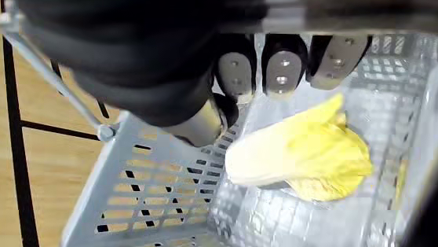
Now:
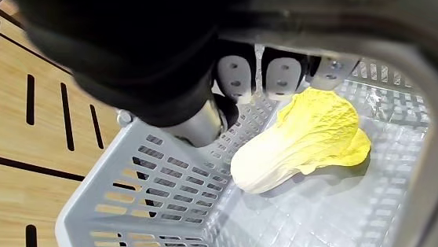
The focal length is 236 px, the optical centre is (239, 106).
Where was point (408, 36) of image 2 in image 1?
on the gripper
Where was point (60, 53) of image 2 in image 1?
on the gripper
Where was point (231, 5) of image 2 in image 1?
on the gripper
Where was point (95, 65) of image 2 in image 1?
on the gripper
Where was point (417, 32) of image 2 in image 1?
on the gripper
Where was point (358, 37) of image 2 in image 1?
on the gripper
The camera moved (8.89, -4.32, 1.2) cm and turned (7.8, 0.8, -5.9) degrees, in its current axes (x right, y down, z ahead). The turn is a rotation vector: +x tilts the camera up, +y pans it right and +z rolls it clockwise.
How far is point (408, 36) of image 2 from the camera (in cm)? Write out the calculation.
Match in image 1: it moves with the camera, so can't triangulate
Estimated depth ≈ 4.9 cm
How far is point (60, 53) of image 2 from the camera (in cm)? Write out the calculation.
Match in image 1: it moves with the camera, so can't triangulate
Estimated depth ≈ 5.2 cm
